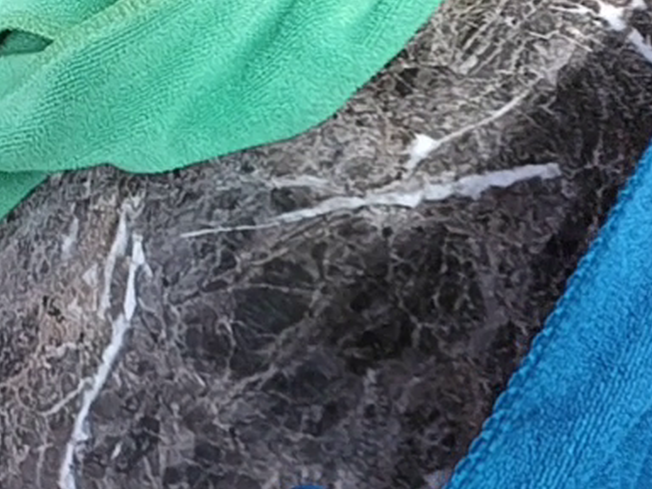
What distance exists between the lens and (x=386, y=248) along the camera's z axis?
169 mm

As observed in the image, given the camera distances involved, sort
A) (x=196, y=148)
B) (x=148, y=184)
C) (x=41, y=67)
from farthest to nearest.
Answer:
1. (x=148, y=184)
2. (x=196, y=148)
3. (x=41, y=67)

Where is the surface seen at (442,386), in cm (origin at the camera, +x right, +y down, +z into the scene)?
(3.4, 4.1, 16.2)

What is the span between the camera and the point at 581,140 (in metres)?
0.162

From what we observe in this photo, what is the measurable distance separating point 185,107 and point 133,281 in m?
0.060

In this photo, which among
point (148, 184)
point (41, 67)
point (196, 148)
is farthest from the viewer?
point (148, 184)

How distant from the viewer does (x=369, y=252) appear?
16.9cm

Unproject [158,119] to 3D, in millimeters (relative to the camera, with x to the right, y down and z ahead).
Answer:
(-46, -35, 154)

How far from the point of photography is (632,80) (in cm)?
16.1

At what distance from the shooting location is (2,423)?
7.29 inches

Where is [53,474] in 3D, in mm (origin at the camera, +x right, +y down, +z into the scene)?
(-98, 79, 180)

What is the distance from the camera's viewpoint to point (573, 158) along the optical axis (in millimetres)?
162

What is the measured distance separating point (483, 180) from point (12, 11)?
5.85 inches

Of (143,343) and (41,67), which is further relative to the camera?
(143,343)

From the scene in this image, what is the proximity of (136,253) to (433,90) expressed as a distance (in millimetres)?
106

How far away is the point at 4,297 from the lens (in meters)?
0.189

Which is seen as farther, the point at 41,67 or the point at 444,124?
the point at 444,124

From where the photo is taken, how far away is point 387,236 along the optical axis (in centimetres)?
16.9

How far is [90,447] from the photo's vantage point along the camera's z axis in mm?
178

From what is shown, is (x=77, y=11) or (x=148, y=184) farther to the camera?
(x=148, y=184)

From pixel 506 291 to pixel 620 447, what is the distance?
58 millimetres

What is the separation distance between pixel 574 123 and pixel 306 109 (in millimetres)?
80

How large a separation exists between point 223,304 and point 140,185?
0.159 feet
